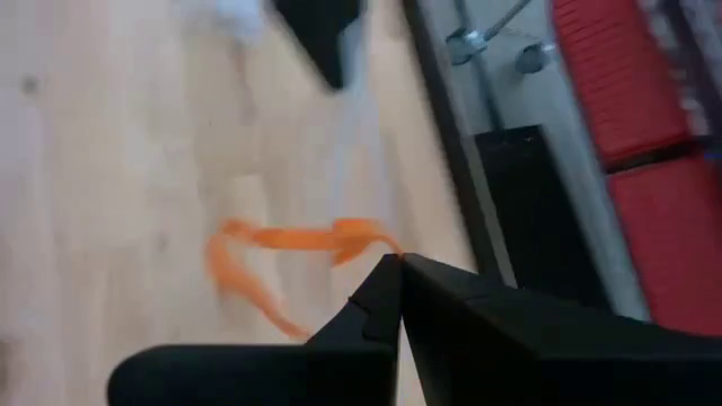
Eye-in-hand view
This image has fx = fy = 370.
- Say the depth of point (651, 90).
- About 96.0 centimeters from the camera.
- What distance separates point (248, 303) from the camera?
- Looks like 25.9 centimeters.
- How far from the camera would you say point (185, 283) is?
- 24.6 centimeters, roughly.
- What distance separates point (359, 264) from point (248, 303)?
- They're about 9.2 centimeters apart.
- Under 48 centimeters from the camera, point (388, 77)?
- yes
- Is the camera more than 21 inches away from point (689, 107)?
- yes
